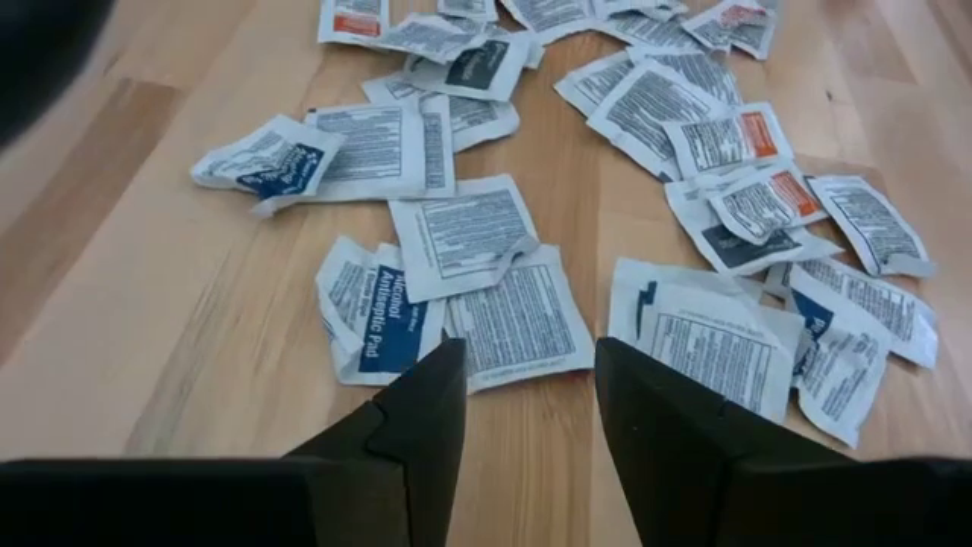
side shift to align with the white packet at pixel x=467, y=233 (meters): left 0.018
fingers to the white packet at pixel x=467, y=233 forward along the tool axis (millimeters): 77
